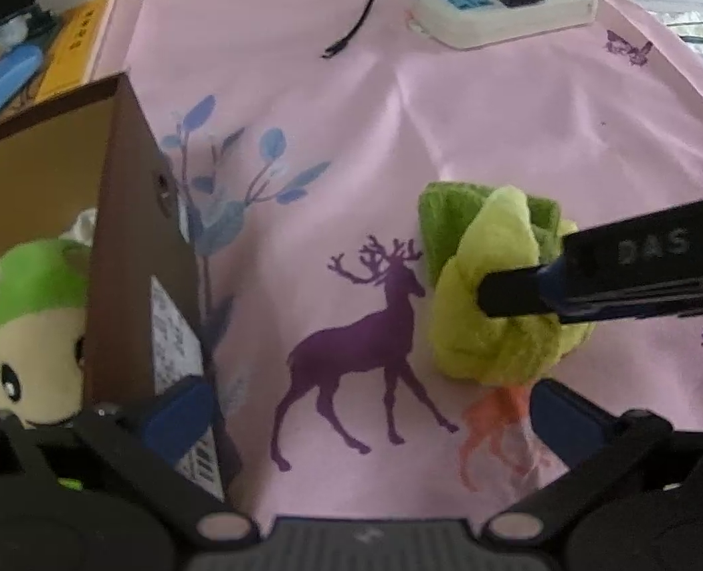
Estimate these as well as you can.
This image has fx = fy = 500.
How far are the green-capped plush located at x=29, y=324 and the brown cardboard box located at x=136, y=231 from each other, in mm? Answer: approx 60 mm
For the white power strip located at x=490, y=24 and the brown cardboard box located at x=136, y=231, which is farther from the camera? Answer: That would be the white power strip.
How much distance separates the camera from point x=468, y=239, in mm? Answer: Approximately 205 mm.
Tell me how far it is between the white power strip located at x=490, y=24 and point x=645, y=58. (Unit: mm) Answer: About 149 mm apart.
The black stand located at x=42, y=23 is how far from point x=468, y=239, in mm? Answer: Around 610 mm, point to point.
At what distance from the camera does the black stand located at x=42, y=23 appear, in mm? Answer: The camera is 480 mm from the black stand located at x=42, y=23.
